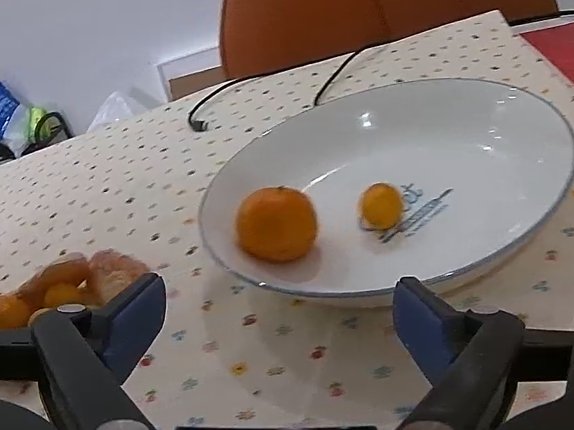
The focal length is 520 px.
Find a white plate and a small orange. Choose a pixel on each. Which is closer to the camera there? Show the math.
White plate: at (479, 156), depth ≈ 29.5 cm
Small orange: at (275, 223), depth ≈ 25.7 cm
Depths: 25.7 < 29.5
Closer to the camera: small orange
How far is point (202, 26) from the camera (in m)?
1.773
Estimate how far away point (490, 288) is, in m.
0.215
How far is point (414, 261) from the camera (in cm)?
24.3
